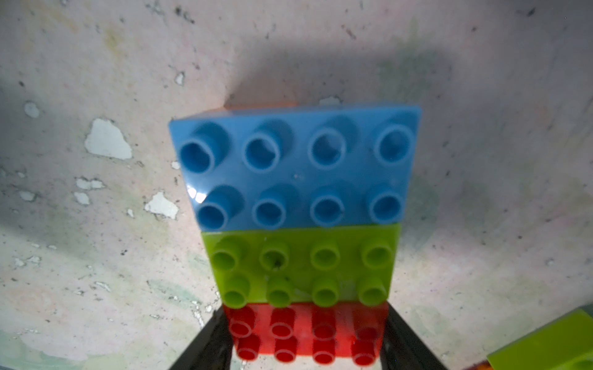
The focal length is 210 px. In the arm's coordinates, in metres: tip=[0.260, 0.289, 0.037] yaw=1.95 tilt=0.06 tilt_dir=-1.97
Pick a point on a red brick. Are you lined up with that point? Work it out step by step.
Red brick: at (307, 336)
Going straight down, the gripper lands at: (300, 309)
Gap right in the image: about 0.003 m
Gap up in the image: about 0.003 m
Image right, in the arm's axes = (cos(yaw), sin(yaw)) = (cos(1.95), sin(1.95)) = (-0.370, 0.929)
Image up, in the arm's axes = (-sin(yaw), cos(yaw)) = (-0.929, -0.370)
Move = gap right * image right + gap up * image up = 0.003 * (-0.370, 0.929) + 0.003 * (-0.929, -0.370) = (-0.004, 0.002) m
Target = tip + move = (0.260, 0.289) + (-0.004, 0.002) = (0.256, 0.291) m
Length of the move = sqrt((-0.004)^2 + 0.002^2) = 0.004 m
Lined up (within 0.02 m)? 0.004 < 0.02, so yes
